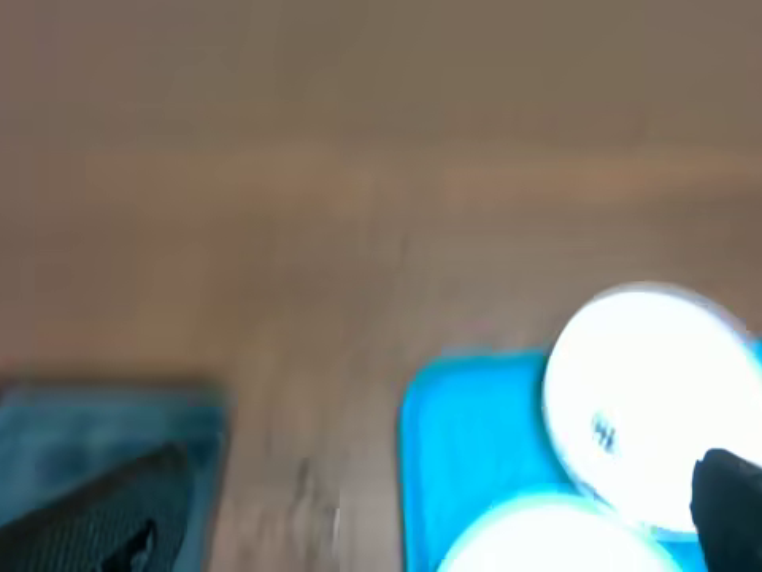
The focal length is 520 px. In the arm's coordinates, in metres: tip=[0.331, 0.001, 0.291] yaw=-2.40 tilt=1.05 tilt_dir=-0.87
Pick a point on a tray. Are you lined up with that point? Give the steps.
Tray: pixel (473, 429)
Going straight down, the gripper lands: below the image
Gap right in the image ≈ 0.053 m
Gap up in the image ≈ 0.109 m
Image right, in the arm's axes = (cos(yaw), sin(yaw)) = (cos(-2.40), sin(-2.40)) = (-0.737, -0.675)
Image up, in the arm's axes = (-sin(yaw), cos(yaw)) = (0.675, -0.737)
Move = gap right * image right + gap up * image up = 0.053 * (-0.737, -0.675) + 0.109 * (0.675, -0.737) = (0.035, -0.116) m
New position = tip + move = (0.331, 0.001) + (0.035, -0.116) = (0.366, -0.115) m
Distance to move = sqrt(0.035^2 + (-0.116)^2) = 0.121 m
Lined up (within 0.02 m)? 0.121 >= 0.02, so no
